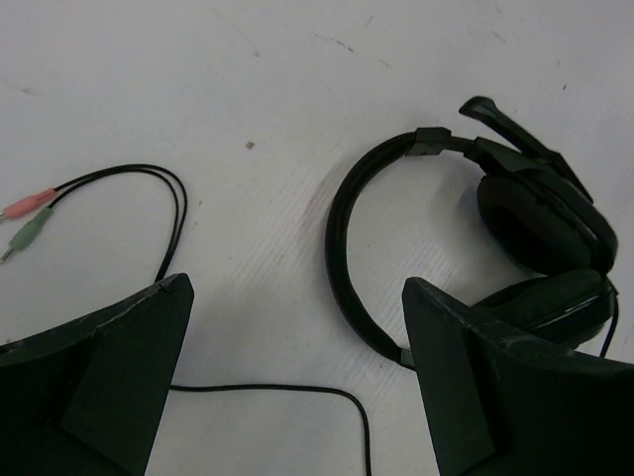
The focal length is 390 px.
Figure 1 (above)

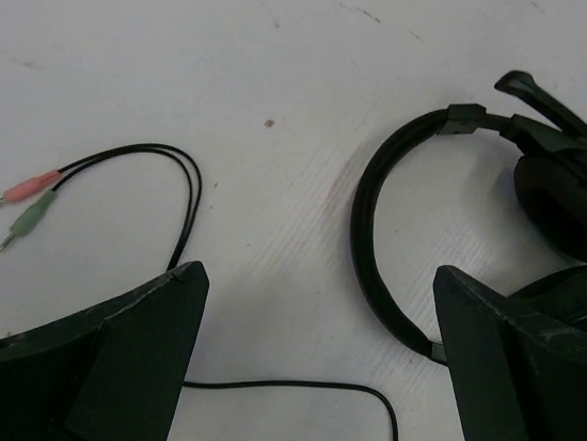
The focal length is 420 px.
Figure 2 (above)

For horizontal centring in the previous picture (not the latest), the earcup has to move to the left.
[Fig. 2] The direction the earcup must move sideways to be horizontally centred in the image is left.
